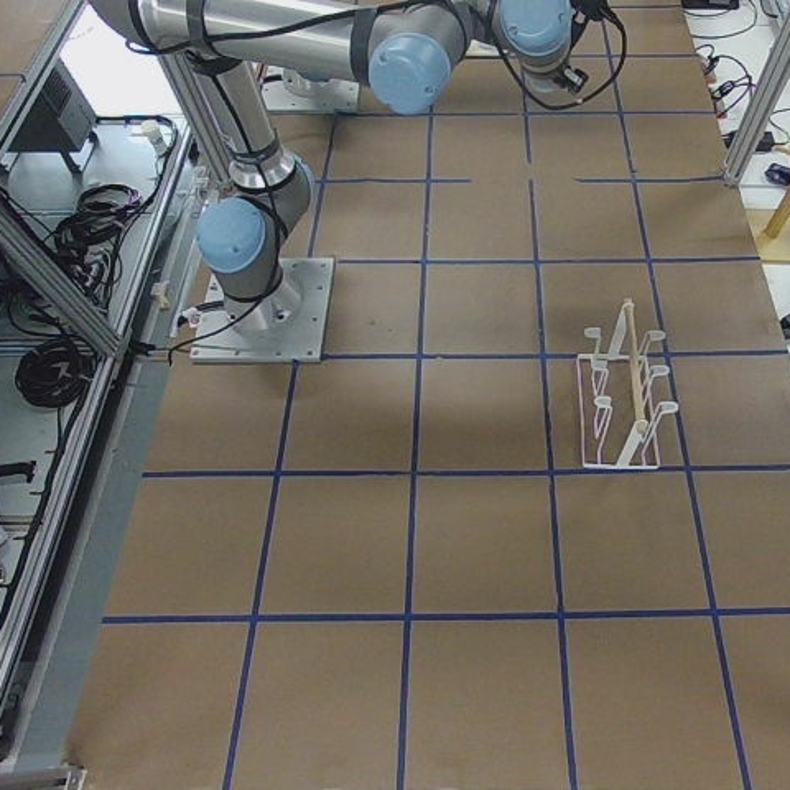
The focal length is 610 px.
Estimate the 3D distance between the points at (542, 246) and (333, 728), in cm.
97.4
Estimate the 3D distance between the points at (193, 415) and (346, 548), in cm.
39.3
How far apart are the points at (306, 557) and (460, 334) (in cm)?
50.1
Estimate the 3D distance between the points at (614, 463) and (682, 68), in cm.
118.0
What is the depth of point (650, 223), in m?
1.349
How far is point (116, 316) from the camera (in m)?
2.028
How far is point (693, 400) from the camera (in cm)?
112.8
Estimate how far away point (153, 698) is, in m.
0.889
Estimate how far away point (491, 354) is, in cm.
118.5
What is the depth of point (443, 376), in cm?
115.8
